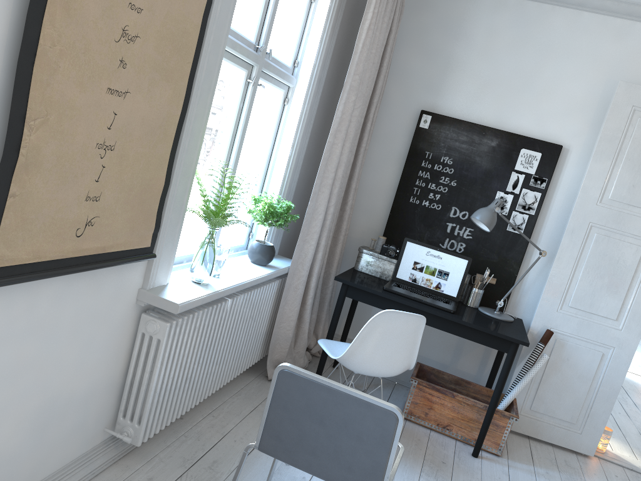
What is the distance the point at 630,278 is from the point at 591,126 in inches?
39.4

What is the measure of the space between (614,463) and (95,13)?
13.1ft

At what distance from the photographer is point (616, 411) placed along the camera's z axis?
15.9 ft

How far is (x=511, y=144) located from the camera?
144 inches

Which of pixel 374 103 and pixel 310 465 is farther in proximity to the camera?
pixel 374 103

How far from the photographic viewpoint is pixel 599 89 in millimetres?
3543

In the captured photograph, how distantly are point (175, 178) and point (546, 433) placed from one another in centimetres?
300

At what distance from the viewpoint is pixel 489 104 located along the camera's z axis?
3736 millimetres

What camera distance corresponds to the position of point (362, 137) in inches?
145

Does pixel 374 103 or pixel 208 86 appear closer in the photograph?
pixel 208 86

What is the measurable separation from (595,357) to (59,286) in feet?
10.7

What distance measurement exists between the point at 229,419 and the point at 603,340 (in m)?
2.41

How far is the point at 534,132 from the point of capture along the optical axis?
367 centimetres

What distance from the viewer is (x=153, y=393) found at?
7.30 feet

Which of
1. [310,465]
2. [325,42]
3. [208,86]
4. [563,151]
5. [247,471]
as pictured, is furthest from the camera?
[563,151]

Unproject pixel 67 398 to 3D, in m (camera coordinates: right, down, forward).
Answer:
(-0.88, 0.52, 1.94)

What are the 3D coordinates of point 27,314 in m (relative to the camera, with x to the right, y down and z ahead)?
(-0.86, 0.19, 1.63)

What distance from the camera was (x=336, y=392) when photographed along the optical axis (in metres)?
1.68

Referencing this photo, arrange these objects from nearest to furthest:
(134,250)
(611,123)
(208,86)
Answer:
(134,250) < (208,86) < (611,123)

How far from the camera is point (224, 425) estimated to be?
2812 millimetres

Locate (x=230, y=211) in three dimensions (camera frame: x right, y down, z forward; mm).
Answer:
(-396, -172, 2433)

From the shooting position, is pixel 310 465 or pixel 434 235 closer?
pixel 310 465

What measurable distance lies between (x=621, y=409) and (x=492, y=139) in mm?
2929
